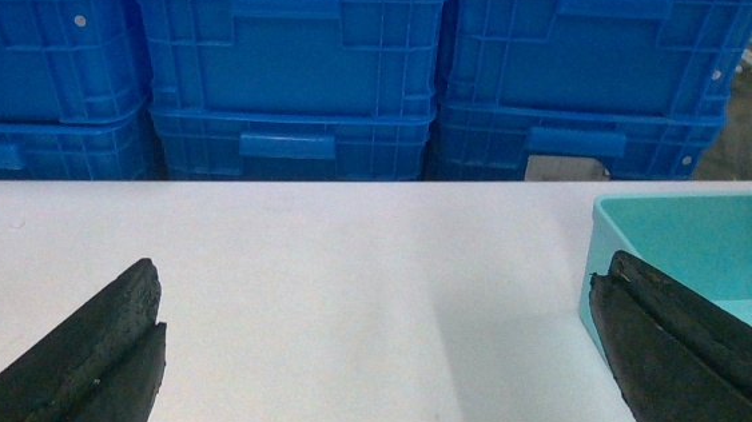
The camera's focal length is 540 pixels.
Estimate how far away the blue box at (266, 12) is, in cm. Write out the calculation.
True size ≈ 29.0 cm
Edges: (143, 12), (440, 12)
Apparent size = 440 − 143 = 297 px
Depth = focal length × true size ÷ apparent size = 540 × 29.0 ÷ 297 = 52.7 cm
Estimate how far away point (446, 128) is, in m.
0.63
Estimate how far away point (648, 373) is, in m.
0.09
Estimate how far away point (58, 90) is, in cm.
53.3
